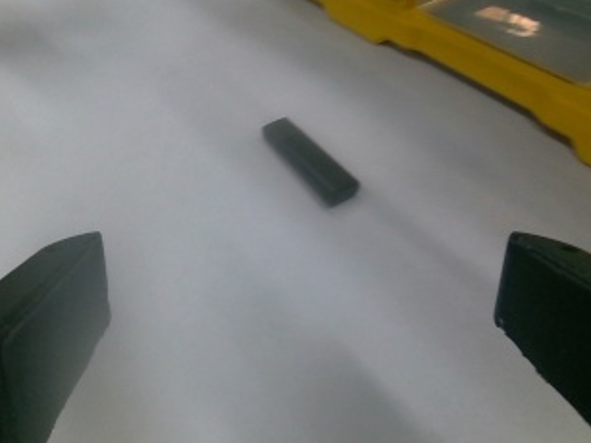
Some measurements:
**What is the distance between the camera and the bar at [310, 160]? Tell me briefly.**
The bar at [310, 160] sits about 0.206 m away.

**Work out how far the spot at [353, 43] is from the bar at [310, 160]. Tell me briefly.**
Around 0.124 m.

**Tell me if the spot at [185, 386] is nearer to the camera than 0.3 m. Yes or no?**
Yes.

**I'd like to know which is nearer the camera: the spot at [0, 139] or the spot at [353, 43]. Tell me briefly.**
The spot at [0, 139] is the nearer one.

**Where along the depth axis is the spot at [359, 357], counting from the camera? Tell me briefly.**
0.152 m, roughly.

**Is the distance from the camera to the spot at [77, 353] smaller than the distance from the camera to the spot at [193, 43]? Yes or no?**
Yes.

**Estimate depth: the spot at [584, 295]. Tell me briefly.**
0.075 m, roughly.

